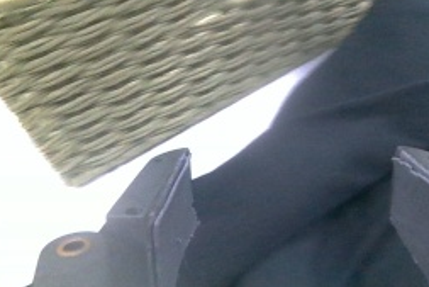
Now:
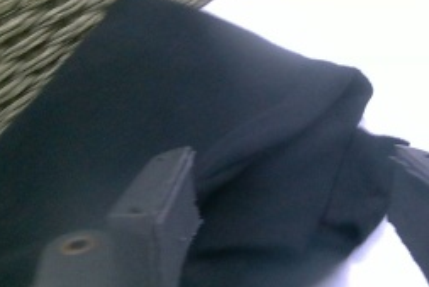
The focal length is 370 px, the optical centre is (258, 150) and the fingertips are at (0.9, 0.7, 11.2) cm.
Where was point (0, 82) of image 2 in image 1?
[311, 22]
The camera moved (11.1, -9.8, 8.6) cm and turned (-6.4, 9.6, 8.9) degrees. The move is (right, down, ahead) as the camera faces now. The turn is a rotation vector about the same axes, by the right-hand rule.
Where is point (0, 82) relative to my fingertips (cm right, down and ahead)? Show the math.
In image 1: (311, 22)
Lens distortion: small
Without the rotation = (311, 22) rotated by (6.4, -9.6, -8.9) degrees = (225, -28)
Shift in x = 225 - 0 = 225 px
Pixels from centre = 225 - 258 = -33 px
Depth = (focal length * move right - pixels from centre * move ahead) / shift = (370 * 11.1 - (-33) * 8.6) / 225 = (4107 - (-283.8)) / 225 = 4390.8 / 225 = 19.5 cm
Right of the camera: about -13.8 cm
Down from the camera: about -3.6 cm
Offset = (right, down, depth) - fingertips = (-13.8, -3.6, 19.5) - (0.9, 0.7, 11.2) = (-14.7, -4.3, 8.3) cm
Between the fingers? no
